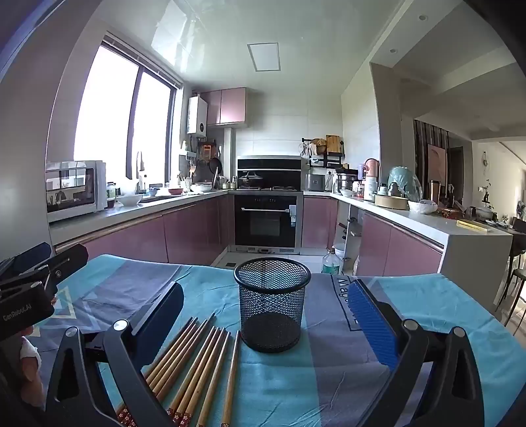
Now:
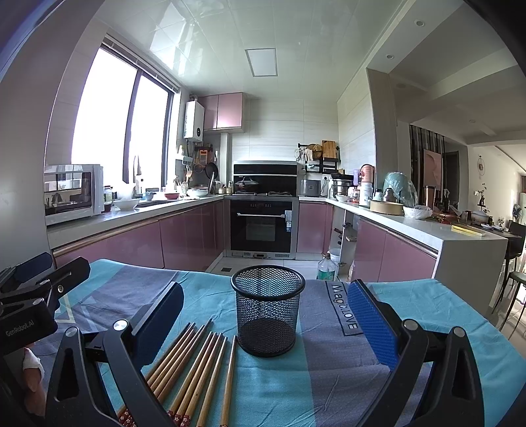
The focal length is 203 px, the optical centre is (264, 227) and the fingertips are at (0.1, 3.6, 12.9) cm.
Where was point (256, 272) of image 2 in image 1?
[261, 265]
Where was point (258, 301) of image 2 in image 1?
[263, 295]
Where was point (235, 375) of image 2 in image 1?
[238, 372]
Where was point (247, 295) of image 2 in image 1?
[251, 288]
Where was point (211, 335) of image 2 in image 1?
[214, 330]
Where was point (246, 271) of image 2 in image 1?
[250, 264]
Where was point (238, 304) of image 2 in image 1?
[242, 298]
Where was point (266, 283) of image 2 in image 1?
[270, 277]
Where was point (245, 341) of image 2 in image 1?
[248, 336]
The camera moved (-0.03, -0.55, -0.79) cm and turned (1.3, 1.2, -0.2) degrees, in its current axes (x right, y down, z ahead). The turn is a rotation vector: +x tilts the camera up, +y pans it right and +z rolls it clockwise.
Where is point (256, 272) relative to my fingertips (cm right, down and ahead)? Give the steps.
In image 1: (261, 265)
Lens distortion: small
Corrected for the turn = (261, 265) rotated by (-1.3, -1.2, 0.2) degrees = (257, 270)
Shift in y = 270 - 272 = -2 px, too small to triangulate
Estimated depth ≈ 27.1 cm
Right of the camera ≈ -1.0 cm
Down from the camera ≈ 6.2 cm
From the fingertips = (right, down, depth) - fingertips = (-1.0, 6.2, 27.1) - (0.1, 3.6, 12.9) = (-1.1, 2.6, 14.2) cm
Between the fingers? no
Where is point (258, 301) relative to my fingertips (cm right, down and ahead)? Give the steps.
In image 1: (263, 295)
Lens distortion: small
Corrected for the turn = (263, 295) rotated by (-1.3, -1.2, 0.2) degrees = (258, 300)
Shift in y = 300 - 301 = -1 px, too small to triangulate
Estimated depth ≈ 20.4 cm
Right of the camera ≈ -0.6 cm
Down from the camera ≈ 7.9 cm
From the fingertips = (right, down, depth) - fingertips = (-0.6, 7.9, 20.4) - (0.1, 3.6, 12.9) = (-0.7, 4.3, 7.5) cm
Between the fingers? no
